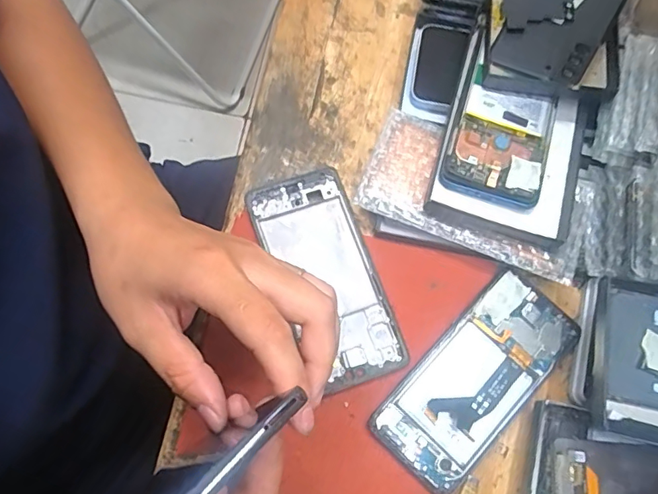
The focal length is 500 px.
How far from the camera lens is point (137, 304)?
0.243m

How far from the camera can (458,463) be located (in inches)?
12.99

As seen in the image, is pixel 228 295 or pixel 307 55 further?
pixel 307 55

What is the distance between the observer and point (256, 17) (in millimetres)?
1242

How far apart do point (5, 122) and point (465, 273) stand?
0.309m

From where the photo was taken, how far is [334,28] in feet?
1.457

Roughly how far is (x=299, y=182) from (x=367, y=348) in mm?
138

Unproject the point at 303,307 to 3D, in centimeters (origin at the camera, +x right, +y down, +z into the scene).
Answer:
(-1.3, 3.1, 24.6)

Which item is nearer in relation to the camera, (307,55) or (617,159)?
(617,159)

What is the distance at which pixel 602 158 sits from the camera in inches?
15.16

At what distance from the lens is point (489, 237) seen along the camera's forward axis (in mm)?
364

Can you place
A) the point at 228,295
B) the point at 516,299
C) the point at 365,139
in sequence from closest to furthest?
the point at 228,295, the point at 516,299, the point at 365,139

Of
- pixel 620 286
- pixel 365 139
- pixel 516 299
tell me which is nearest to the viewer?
pixel 620 286

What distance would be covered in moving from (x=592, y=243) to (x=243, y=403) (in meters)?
0.284

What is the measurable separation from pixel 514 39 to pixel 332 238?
0.696 ft

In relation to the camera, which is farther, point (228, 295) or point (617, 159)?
point (617, 159)

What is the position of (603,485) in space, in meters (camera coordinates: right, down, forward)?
(0.177, 0.154, 0.308)

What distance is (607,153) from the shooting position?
14.92 inches

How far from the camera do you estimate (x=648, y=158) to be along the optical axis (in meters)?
0.359

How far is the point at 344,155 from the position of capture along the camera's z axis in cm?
41.1

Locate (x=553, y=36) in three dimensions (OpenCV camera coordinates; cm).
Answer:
(17.5, -16.2, 39.8)

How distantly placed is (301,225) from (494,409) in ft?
0.637

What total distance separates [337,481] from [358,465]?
0.060 ft
